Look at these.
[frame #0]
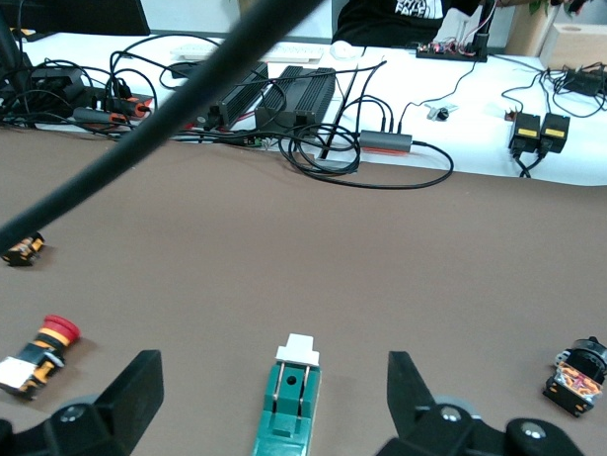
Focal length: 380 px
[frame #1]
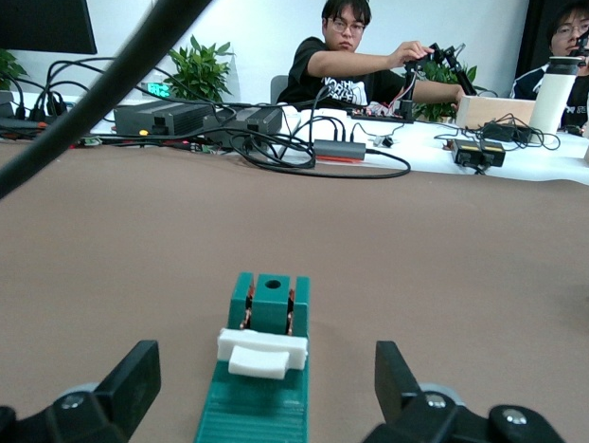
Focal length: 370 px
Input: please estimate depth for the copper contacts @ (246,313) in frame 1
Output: 19.2 cm
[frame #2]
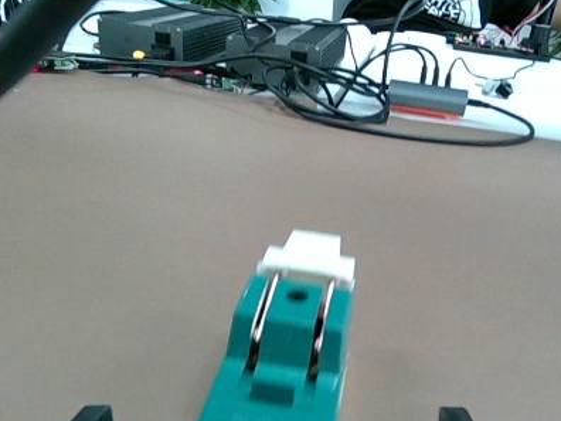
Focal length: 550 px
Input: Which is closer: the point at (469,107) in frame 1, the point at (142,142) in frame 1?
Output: the point at (142,142) in frame 1
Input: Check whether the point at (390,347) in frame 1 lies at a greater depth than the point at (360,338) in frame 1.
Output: no
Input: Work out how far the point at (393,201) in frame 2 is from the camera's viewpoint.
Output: 40.8 cm
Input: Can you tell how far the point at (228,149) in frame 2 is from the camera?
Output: 48.5 cm
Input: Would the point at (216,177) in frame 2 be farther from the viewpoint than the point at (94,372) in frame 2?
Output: yes
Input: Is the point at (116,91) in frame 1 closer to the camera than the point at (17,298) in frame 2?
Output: yes
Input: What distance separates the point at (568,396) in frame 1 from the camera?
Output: 19.9 cm
